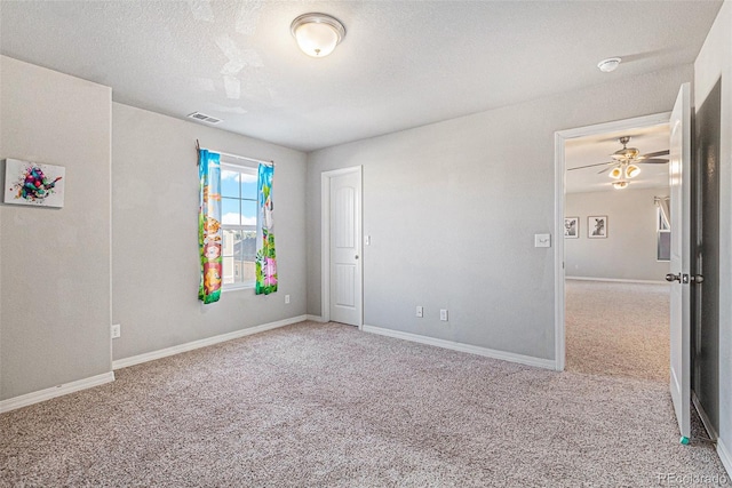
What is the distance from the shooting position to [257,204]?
189 inches

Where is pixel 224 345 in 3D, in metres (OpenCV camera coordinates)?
(-1.59, 1.14, 4.17)

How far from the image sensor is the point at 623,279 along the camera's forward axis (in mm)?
9914

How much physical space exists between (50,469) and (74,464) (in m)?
0.10

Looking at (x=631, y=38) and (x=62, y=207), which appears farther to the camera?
(x=62, y=207)

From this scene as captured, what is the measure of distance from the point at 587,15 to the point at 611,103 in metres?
1.25

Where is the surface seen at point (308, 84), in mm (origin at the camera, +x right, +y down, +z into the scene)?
(-480, -1330, 3082)

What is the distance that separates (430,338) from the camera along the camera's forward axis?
4.21 meters

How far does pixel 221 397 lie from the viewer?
281 centimetres

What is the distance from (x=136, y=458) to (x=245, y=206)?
3.19 metres

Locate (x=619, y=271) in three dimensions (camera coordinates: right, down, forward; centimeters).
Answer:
(682, 74, 998)

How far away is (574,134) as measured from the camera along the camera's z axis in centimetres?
328

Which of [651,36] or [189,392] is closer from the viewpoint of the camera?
[651,36]

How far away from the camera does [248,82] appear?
3.05m

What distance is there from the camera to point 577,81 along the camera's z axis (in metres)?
3.09

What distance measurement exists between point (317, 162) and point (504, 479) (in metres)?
4.43

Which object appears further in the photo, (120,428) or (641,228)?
(641,228)

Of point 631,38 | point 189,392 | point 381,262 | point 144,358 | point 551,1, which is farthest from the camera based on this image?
point 381,262

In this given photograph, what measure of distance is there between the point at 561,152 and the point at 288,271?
3.59 meters

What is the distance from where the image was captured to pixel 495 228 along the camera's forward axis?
3750 mm

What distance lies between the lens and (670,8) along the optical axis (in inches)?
83.0

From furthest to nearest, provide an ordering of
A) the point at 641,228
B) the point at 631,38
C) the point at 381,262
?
the point at 641,228
the point at 381,262
the point at 631,38

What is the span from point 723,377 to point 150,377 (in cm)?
402
